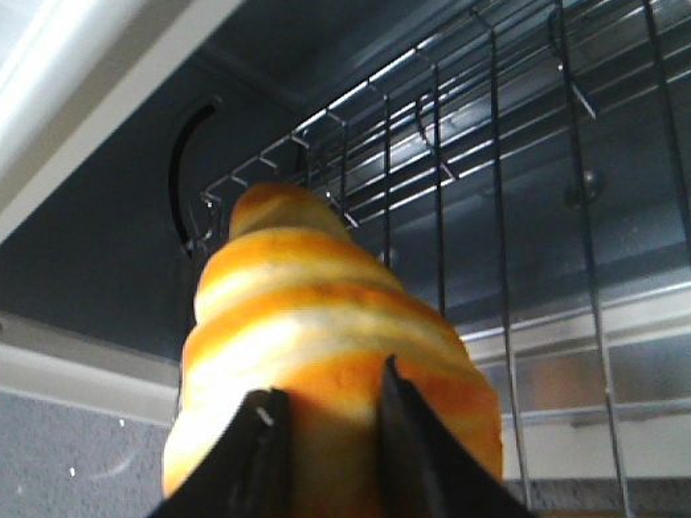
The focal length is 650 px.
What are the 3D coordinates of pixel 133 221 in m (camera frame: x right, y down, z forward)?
(-0.101, -0.018, 0.307)

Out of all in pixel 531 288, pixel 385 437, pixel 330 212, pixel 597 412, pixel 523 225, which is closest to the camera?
pixel 385 437

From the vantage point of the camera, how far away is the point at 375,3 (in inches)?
12.27

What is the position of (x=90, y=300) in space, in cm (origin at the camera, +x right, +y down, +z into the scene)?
(-11.2, 1.8, 28.3)

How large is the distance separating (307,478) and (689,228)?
4.03 inches

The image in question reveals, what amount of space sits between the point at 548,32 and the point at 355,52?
11.1 centimetres

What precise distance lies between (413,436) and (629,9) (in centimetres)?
21.1

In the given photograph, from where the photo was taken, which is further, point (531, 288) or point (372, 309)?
point (531, 288)

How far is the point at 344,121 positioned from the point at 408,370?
0.799 feet

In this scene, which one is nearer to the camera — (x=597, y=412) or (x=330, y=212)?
(x=330, y=212)

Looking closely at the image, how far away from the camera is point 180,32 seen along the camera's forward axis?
0.298 feet

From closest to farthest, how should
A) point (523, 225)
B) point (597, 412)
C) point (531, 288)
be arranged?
1. point (597, 412)
2. point (531, 288)
3. point (523, 225)

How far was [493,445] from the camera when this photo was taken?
0.126 metres

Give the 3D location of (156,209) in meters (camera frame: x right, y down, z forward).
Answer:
(-0.093, -0.024, 0.317)

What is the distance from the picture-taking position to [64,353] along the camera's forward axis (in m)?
0.272

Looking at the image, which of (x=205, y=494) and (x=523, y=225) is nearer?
(x=205, y=494)

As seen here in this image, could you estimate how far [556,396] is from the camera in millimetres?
197

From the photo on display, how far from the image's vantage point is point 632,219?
0.696ft

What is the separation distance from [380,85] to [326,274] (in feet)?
0.699

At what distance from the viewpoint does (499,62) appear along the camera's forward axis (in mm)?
278

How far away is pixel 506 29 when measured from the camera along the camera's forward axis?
0.896 ft

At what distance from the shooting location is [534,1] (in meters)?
0.267

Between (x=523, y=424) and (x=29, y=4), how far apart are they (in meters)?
0.171
